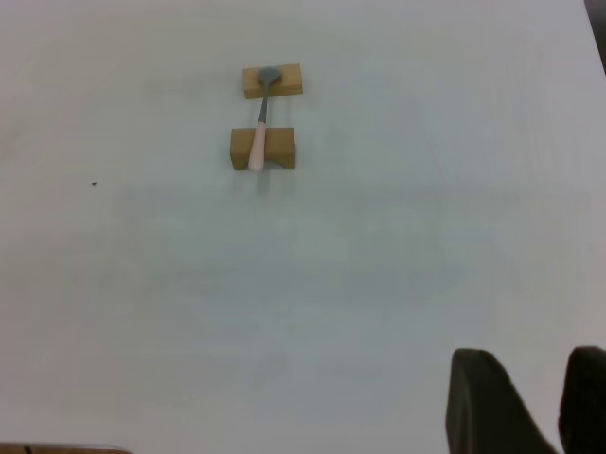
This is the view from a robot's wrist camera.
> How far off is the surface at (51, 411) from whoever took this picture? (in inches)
17.5 inches.
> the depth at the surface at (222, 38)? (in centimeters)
Its depth is about 62.6 centimeters.
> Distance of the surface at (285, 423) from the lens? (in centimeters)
Its depth is about 43.8 centimeters.
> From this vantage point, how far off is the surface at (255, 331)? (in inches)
It's 18.6 inches away.
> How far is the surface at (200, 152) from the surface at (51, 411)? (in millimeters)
Somewhere around 259 millimeters.
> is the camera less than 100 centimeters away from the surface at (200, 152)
Yes
